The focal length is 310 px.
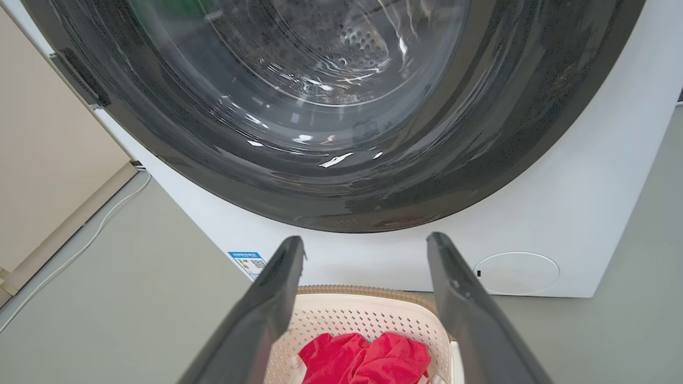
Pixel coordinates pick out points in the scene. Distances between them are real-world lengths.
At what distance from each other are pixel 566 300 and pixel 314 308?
0.376 meters

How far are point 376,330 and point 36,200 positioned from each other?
1.246m

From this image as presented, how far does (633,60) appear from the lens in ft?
0.712

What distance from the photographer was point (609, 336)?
1.212 feet

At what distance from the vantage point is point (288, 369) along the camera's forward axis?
0.453 metres

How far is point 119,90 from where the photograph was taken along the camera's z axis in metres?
0.349

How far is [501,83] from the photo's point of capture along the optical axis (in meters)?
0.228

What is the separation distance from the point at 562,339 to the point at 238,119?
0.509 m

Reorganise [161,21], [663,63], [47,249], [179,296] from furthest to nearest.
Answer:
[47,249] > [179,296] > [161,21] > [663,63]

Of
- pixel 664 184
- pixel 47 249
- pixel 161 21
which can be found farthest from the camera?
pixel 47 249

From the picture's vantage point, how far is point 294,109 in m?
0.337

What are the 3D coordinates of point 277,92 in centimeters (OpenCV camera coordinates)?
(-6.7, -10.5, 34.0)

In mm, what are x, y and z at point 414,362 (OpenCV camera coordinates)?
(91, 215, 367)

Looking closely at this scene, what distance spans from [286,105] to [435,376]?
399 millimetres

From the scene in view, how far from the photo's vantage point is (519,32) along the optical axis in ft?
0.672

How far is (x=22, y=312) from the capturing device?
2.913ft

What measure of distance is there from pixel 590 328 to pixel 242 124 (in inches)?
20.86

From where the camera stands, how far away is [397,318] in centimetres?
39.4

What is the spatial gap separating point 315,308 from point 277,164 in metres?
0.210

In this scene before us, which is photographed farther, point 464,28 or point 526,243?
point 526,243

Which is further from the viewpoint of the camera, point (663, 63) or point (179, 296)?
point (179, 296)

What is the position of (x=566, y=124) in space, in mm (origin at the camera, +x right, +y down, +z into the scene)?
(167, -51, 220)
